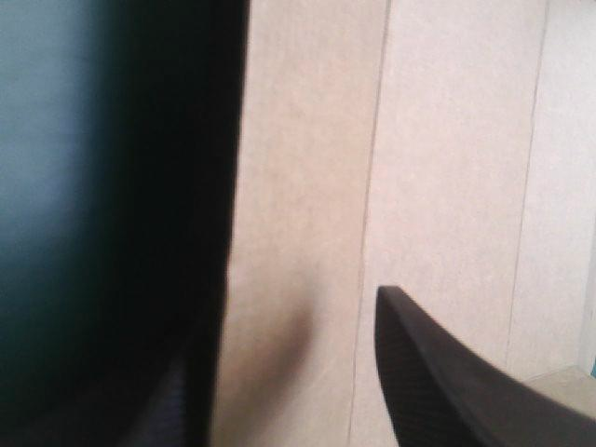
1. Range to point (15, 72) (centimetres)?
roughly 8.8 centimetres
2. Is point (209, 379) less than 5.6 centimetres out from the lens? Answer yes or no.
no
3. What is the distance between the camera and point (387, 397) (centimetres)?
roughly 10.7 centimetres
4. depth from camera for point (18, 325)
Answer in centimetres.
roughly 9.0 centimetres
5. What's the distance from my viewpoint to point (65, 269) (centimetres)?
roughly 9.5 centimetres
6. Tell me the distance from the viewpoint to point (95, 186). Answer in centimetres.
roughly 9.7 centimetres
7. Point (101, 419): more than 3.1 centimetres from the lens or not? Answer yes or no.
yes
8. Could you tell me how far apart point (209, 379) and point (15, 72) really are (centimetres)?
roughly 7.2 centimetres
